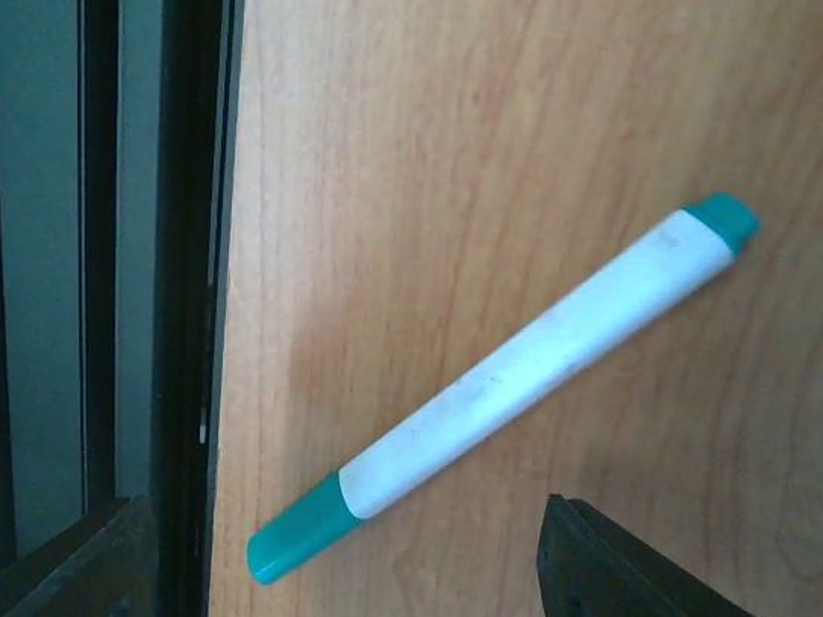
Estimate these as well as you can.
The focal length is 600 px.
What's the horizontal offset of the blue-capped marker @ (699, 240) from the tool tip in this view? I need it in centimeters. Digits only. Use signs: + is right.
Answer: +6.2
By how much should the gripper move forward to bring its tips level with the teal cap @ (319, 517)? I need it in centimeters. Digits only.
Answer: 2.8
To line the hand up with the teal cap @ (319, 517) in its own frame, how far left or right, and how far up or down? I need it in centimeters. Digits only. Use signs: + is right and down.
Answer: [-0.6, +2.4]
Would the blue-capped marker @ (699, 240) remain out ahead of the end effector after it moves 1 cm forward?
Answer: Yes.
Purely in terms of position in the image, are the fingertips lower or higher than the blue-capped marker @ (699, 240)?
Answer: Lower.
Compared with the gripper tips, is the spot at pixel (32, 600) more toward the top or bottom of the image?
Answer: Bottom.
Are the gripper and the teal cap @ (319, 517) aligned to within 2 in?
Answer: Yes.
